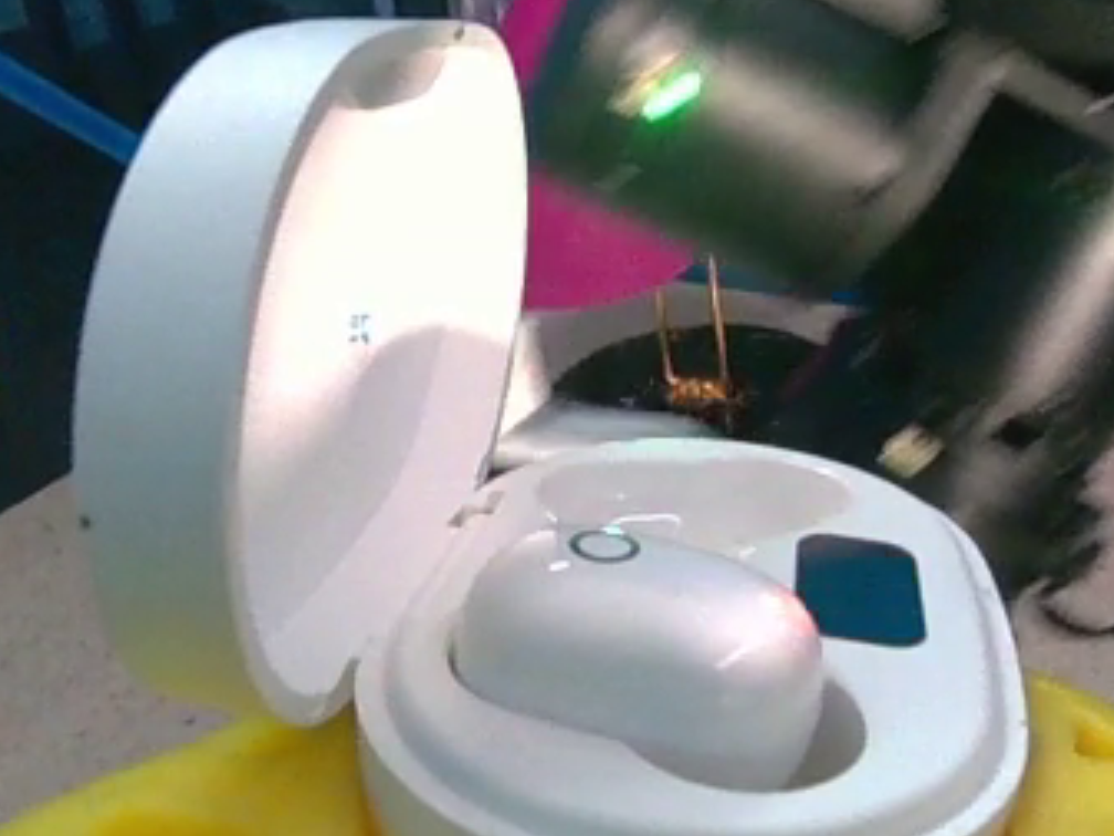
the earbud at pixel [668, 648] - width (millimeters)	11
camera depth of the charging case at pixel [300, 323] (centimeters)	8.1
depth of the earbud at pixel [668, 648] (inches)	2.6
